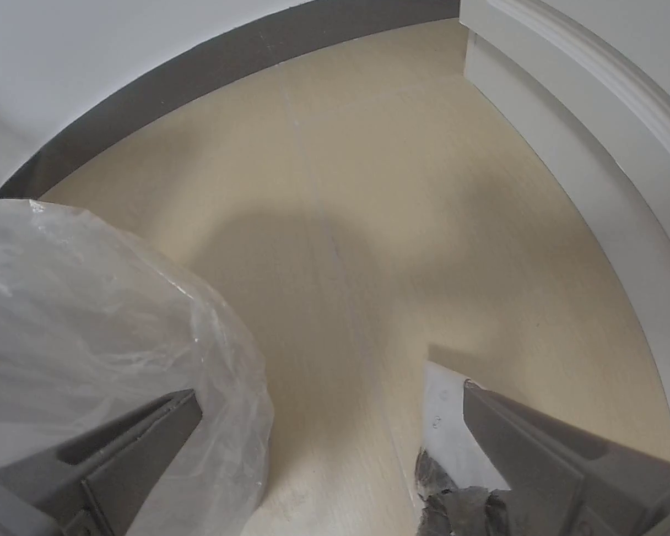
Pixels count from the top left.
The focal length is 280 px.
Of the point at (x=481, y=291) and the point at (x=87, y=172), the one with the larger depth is the point at (x=87, y=172).
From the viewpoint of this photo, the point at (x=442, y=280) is 25.3 centimeters away.
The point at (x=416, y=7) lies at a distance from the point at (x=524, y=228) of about 46.7 centimeters.
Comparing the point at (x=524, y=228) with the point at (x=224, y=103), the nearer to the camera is the point at (x=524, y=228).
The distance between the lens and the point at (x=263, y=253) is 30.0 centimeters.
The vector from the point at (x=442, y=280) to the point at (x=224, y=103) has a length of 45.1 centimeters.
